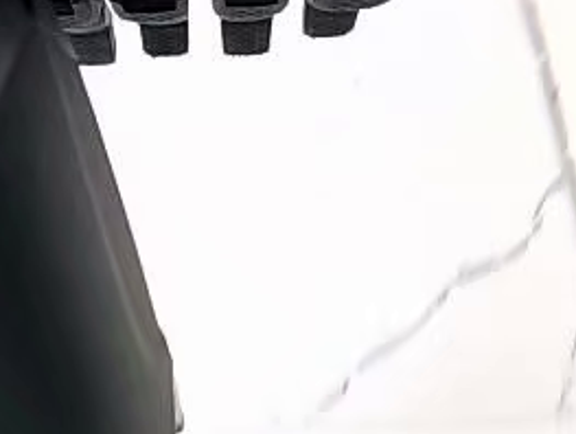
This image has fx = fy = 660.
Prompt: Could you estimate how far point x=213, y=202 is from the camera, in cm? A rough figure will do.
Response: 81 cm.

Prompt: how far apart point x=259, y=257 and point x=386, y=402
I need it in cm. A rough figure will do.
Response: 21 cm.

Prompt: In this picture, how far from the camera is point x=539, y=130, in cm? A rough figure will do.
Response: 73 cm.

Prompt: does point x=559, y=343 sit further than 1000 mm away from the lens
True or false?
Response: False.

